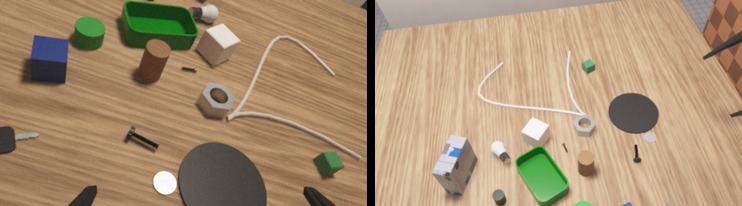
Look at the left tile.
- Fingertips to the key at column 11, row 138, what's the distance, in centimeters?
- Around 21.3 centimeters
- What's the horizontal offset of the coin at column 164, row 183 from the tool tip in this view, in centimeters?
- 2.5 centimeters left
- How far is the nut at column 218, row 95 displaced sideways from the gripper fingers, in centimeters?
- 3.9 centimeters right
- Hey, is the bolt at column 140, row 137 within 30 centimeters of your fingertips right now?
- Yep
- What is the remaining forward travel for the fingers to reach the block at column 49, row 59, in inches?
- Around 7.2 inches
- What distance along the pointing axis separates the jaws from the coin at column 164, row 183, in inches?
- Around 5.7 inches
